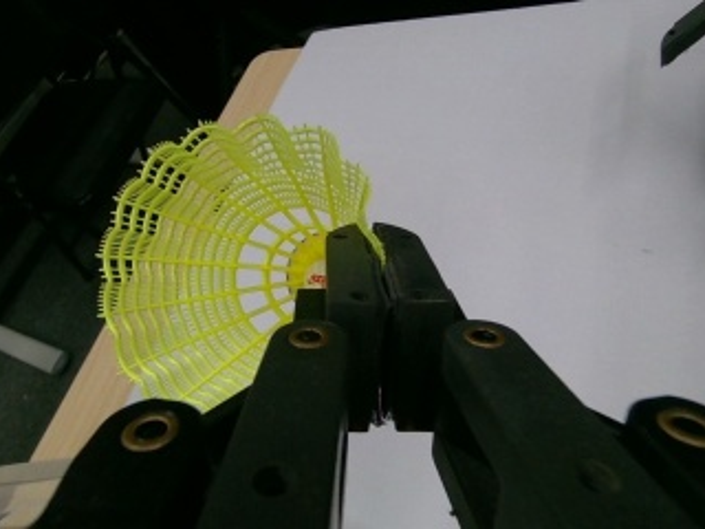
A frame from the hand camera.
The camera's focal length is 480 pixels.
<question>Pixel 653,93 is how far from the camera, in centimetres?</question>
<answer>40.0 centimetres</answer>
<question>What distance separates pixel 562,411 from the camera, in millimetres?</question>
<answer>60 millimetres</answer>
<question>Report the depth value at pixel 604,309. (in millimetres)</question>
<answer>327 millimetres</answer>
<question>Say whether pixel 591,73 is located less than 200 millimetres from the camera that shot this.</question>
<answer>No</answer>
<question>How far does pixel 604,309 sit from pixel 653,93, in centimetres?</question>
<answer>20.2 centimetres</answer>
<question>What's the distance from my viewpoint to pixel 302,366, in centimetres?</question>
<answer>6.9 centimetres</answer>
